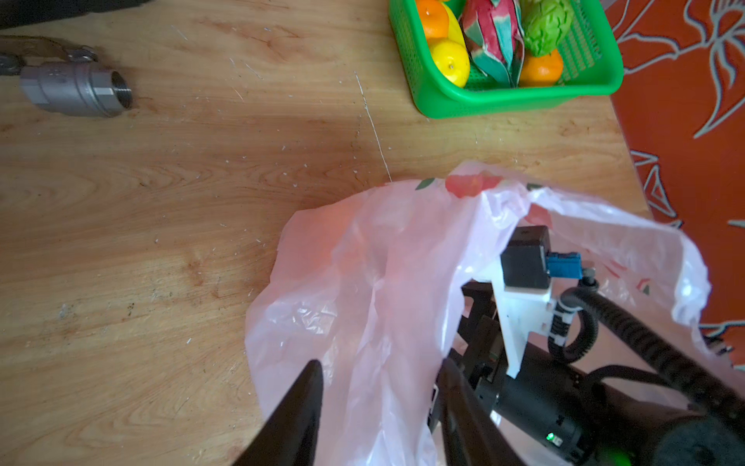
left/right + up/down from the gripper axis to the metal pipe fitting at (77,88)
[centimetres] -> left by 27.1, up by 8.6
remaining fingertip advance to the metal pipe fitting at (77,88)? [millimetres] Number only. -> 201
